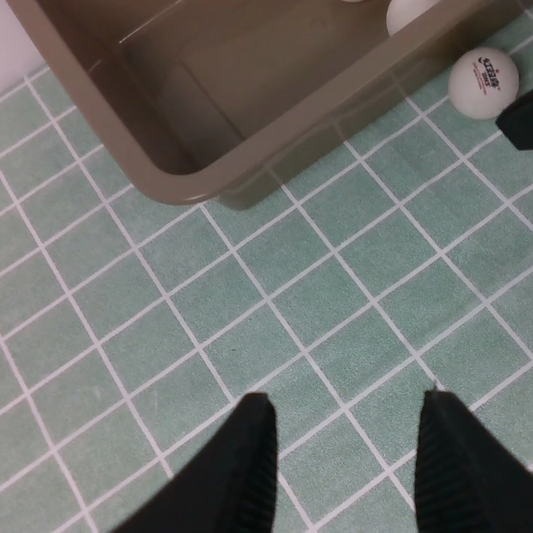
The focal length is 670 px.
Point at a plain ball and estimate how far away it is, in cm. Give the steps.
Location: (485, 77)
Edge pixels: (483, 48), (483, 119)
Size in the image = 119 − 48 = 71 px
Real size ≈ 4.2 cm
Distance = focal length × real size ÷ size in the image = 670 × 4.2 ÷ 71 = 39.6 cm
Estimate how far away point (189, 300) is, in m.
0.398
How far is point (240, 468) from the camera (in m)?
0.087
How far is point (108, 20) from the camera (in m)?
0.454
